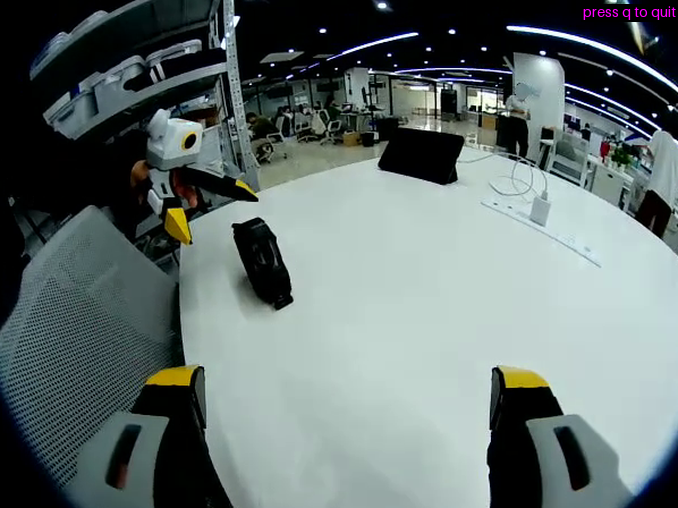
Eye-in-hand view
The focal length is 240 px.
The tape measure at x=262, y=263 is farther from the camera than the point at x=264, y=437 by 11.0 centimetres.
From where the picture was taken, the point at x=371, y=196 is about 51.1 centimetres away.
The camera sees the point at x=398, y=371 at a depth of 19.4 centimetres.
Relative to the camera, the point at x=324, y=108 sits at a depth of 469.1 centimetres.
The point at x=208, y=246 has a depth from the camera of 41.6 centimetres.
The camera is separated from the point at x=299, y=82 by 483.5 centimetres.
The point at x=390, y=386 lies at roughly 18.3 centimetres from the camera.
